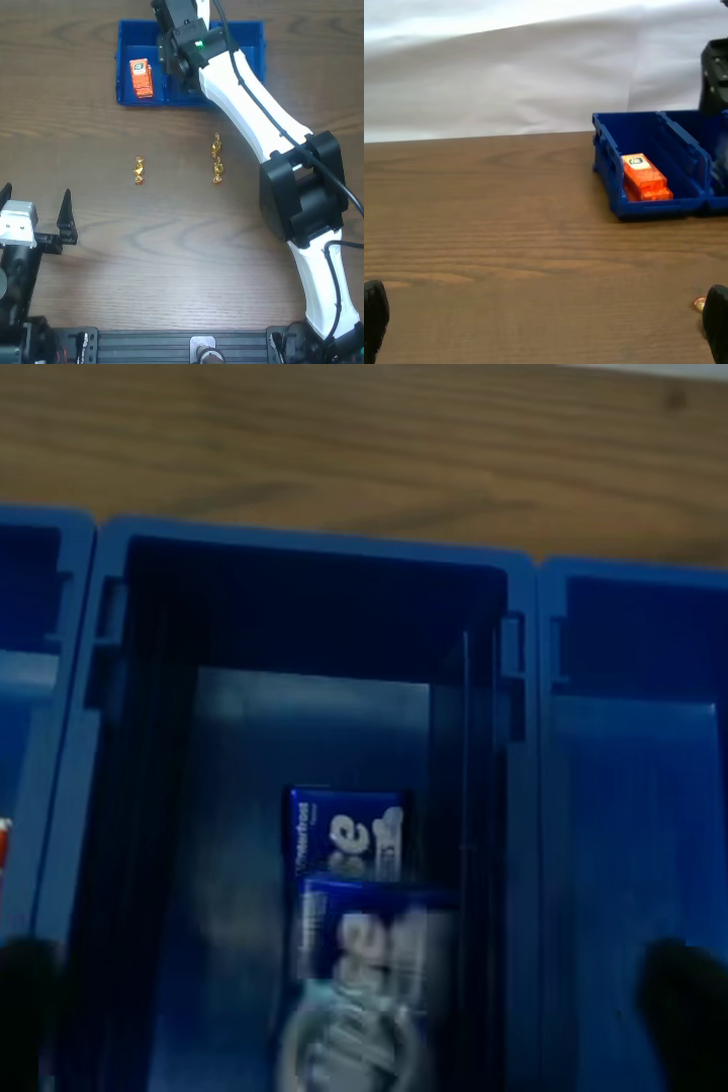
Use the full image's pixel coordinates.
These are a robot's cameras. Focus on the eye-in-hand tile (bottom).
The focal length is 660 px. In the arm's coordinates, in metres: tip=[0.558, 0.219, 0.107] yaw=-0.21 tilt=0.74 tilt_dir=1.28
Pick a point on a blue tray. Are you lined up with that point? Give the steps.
Blue tray: at (99, 669)
Going straight down, the gripper lands at: (340, 920)
Error right in the image ~ -0.056 m
Error up in the image ~ 0.052 m
Image right, in the arm's axes = (cos(yaw), sin(yaw)) = (cos(-0.21), sin(-0.21)) = (0.978, -0.208)
Image up, in the arm's axes = (-sin(yaw), cos(yaw)) = (0.208, 0.978)
Move = error right * image right + error up * image up = -0.056 * (0.978, -0.208) + 0.052 * (0.208, 0.978) = (-0.044, 0.063) m
Goal = tip + move = (0.558, 0.219) + (-0.044, 0.063) = (0.514, 0.282) m
Distance to move = sqrt((-0.044)**2 + 0.063**2) = 0.077 m
Lined up (within 0.02 m)? 0.077 >= 0.02, so no
